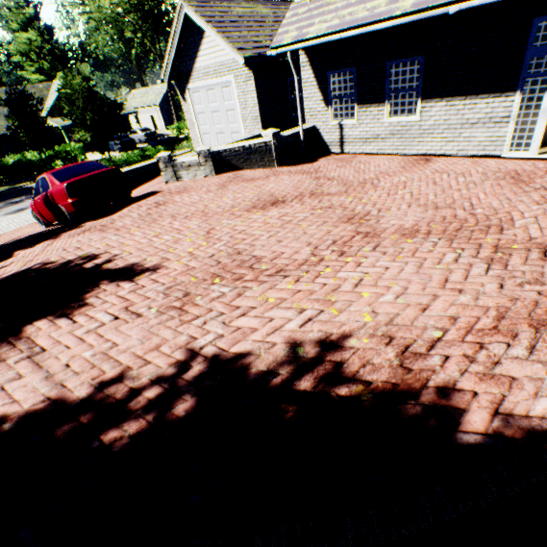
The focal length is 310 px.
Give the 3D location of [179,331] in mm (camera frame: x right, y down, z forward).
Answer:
(-1160, 710, 3817)

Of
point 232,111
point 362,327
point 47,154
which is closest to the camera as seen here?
point 362,327

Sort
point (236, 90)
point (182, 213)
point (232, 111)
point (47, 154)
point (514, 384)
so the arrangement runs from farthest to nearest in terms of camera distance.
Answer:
point (47, 154) → point (232, 111) → point (236, 90) → point (182, 213) → point (514, 384)

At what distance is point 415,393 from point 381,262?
7.38ft

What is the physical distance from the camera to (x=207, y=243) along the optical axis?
5.82 meters

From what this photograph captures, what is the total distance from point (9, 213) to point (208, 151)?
1463cm

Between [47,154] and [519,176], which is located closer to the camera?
[519,176]

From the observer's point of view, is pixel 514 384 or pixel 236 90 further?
pixel 236 90

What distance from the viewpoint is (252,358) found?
10.7 feet

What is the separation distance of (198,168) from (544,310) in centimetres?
944

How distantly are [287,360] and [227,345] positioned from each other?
0.73m

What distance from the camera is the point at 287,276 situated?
14.9 ft

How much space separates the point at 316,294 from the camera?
13.4 feet

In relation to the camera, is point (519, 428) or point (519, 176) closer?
point (519, 428)

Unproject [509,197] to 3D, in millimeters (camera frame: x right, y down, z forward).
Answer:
(4723, -1518, 6079)

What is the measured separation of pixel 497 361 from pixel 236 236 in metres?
4.36

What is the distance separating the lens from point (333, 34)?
8.23 meters

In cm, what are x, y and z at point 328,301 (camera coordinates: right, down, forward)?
(70, 35, 393)

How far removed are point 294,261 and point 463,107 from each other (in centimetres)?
721

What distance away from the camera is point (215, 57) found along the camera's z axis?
498 inches

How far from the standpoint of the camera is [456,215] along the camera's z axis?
5697 millimetres

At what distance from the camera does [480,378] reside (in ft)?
9.08

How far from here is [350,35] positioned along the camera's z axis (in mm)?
7793
